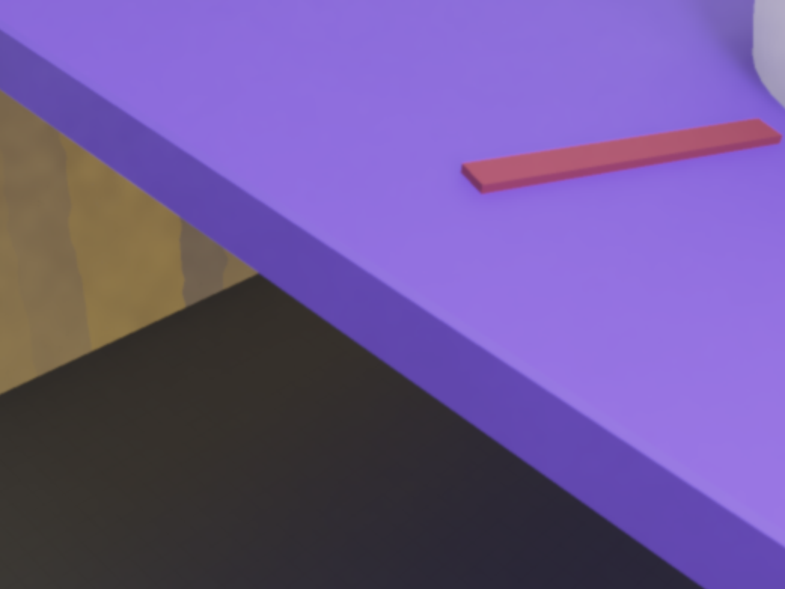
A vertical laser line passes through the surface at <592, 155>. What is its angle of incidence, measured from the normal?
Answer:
0°.
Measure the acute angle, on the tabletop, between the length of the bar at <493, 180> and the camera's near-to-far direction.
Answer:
61°.
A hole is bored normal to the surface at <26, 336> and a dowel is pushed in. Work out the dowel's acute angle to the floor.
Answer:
0°.
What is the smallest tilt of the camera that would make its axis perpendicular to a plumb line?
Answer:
37°.
